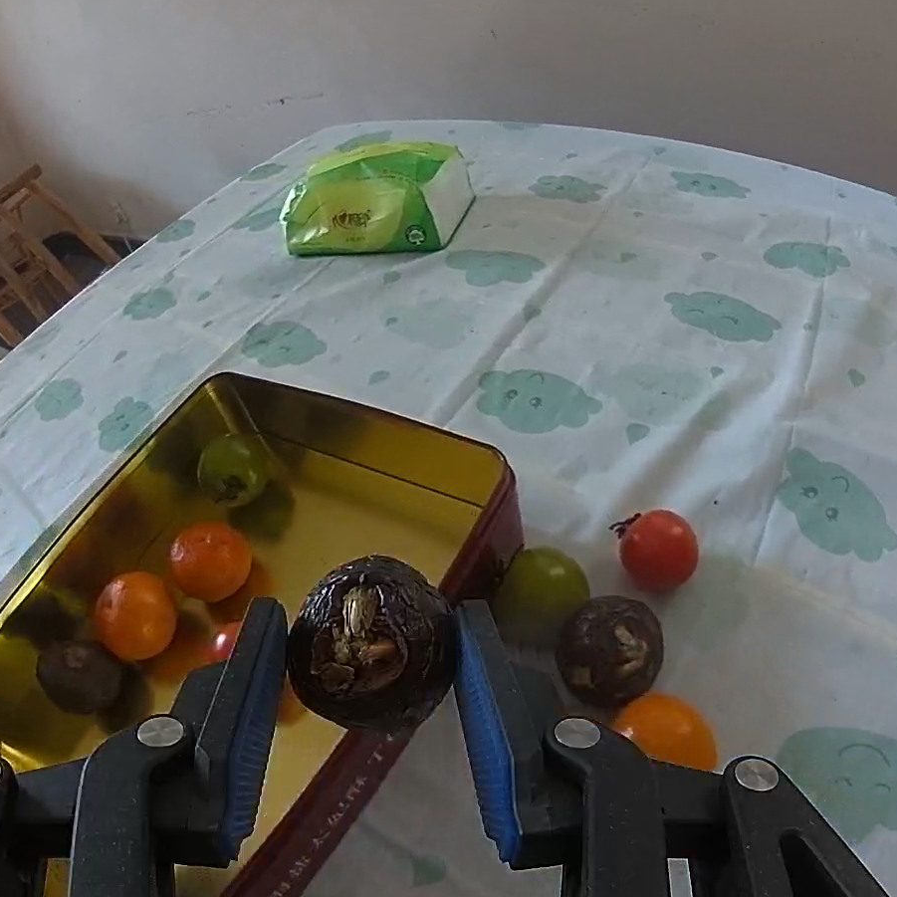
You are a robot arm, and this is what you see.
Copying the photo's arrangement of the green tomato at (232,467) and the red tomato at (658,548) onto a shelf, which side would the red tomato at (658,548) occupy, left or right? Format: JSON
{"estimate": "right"}
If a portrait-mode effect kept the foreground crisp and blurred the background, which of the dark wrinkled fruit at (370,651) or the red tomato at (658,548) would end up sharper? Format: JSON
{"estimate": "the dark wrinkled fruit"}
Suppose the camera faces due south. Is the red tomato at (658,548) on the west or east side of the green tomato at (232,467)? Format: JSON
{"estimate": "west"}
